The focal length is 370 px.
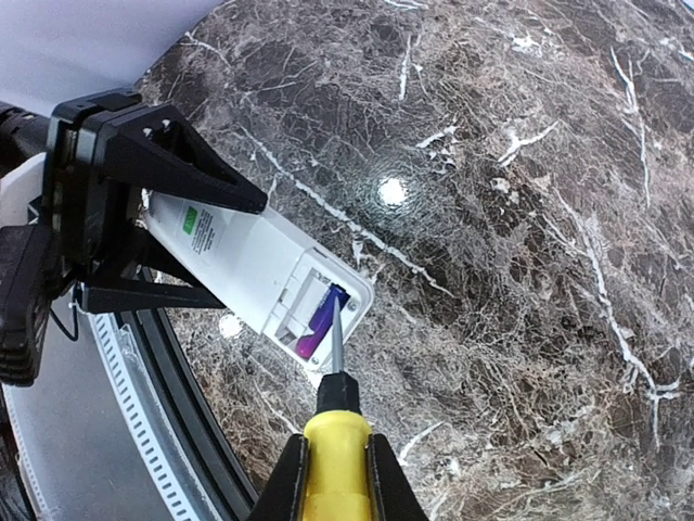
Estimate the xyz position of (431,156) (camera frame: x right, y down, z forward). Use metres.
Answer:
(0.080, -0.089, 0.301)

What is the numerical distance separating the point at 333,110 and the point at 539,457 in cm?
35.4

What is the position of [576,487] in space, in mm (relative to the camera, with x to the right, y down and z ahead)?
(185, 174, 208)

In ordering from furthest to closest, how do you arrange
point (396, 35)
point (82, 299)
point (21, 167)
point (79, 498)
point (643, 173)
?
point (79, 498)
point (396, 35)
point (643, 173)
point (82, 299)
point (21, 167)

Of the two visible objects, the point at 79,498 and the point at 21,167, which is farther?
the point at 79,498

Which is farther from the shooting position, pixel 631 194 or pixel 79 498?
pixel 79 498

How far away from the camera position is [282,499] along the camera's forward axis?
63mm

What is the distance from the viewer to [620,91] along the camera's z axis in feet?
0.817

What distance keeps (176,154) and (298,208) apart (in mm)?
171

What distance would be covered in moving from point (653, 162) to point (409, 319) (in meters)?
0.257

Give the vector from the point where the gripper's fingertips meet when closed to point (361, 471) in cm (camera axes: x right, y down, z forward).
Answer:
(0.5, -0.5, -2.0)

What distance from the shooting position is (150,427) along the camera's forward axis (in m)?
0.344

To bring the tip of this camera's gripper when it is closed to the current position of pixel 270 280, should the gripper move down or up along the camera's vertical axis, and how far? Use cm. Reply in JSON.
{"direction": "up", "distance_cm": 4.3}

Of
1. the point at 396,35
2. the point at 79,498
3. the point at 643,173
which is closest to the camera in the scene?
the point at 643,173

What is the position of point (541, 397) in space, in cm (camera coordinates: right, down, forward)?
(15.2, 10.1, 23.5)

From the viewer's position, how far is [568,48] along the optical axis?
273 mm

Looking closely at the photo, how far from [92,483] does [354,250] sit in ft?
1.527

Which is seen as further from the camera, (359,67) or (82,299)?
(359,67)

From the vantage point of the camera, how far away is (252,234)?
167 millimetres

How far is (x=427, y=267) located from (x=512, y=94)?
176 millimetres

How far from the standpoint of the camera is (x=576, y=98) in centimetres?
26.4

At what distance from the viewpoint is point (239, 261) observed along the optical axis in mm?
173

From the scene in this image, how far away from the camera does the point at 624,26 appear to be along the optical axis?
253mm

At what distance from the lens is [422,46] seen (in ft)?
1.067

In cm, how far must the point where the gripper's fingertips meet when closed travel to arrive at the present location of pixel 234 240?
11.2

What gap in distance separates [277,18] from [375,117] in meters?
0.225

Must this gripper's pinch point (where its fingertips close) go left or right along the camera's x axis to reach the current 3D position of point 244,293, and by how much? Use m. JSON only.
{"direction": "left", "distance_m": 0.045}
